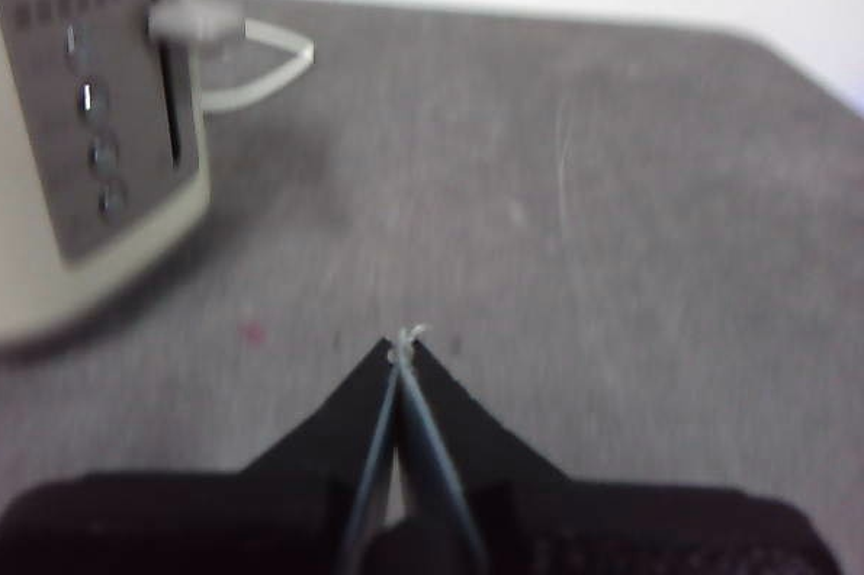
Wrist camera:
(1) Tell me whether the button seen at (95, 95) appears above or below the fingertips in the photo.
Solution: above
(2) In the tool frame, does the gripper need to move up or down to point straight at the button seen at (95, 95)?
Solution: up
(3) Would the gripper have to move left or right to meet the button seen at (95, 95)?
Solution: left
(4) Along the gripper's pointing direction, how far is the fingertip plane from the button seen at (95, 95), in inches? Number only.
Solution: 4.5
